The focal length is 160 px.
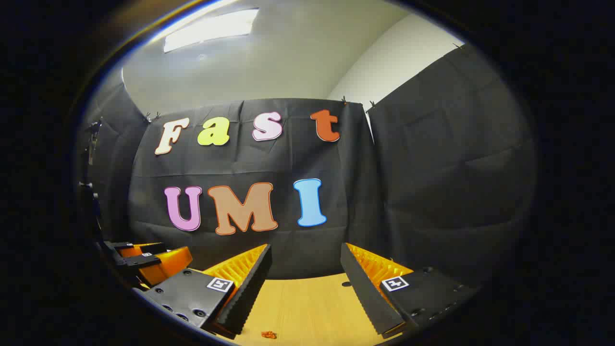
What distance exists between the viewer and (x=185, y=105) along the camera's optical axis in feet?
4.975

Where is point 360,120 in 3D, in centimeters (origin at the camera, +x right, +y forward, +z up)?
(42.8, 101.2, 56.8)

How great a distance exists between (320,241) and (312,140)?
0.671m

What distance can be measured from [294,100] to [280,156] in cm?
57.5

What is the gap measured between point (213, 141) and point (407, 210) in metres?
1.249

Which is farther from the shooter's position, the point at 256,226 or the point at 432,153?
the point at 256,226

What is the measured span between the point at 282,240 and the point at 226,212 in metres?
0.348

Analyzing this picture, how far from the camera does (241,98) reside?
1741mm

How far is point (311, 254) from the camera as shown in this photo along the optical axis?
778 mm

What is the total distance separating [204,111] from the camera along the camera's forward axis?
34.35 inches

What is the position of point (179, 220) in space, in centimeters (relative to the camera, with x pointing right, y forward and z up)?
(-75.0, 73.0, -22.5)

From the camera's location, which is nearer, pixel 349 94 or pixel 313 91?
pixel 349 94

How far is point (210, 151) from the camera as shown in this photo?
85.5 centimetres

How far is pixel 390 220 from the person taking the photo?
812 millimetres

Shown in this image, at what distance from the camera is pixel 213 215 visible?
774 mm

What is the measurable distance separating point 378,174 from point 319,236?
55.9 centimetres

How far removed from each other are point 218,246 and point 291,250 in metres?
0.416

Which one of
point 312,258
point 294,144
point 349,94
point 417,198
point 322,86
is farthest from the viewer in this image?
point 322,86

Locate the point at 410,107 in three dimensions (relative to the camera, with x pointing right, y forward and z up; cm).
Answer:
(62.3, 64.3, 53.2)

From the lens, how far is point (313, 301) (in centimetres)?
52.1

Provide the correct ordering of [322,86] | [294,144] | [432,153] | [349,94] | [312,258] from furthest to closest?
1. [322,86]
2. [349,94]
3. [294,144]
4. [312,258]
5. [432,153]

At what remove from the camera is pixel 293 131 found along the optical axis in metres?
0.941

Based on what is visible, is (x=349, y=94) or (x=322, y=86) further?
(x=322, y=86)
